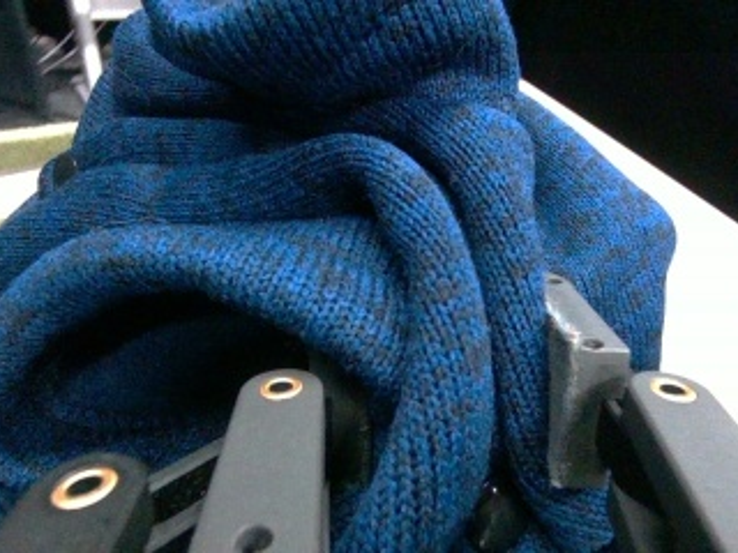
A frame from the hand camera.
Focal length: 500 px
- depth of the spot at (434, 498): 0.071 m
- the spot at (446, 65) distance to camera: 0.087 m
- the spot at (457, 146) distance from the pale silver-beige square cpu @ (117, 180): not in this picture
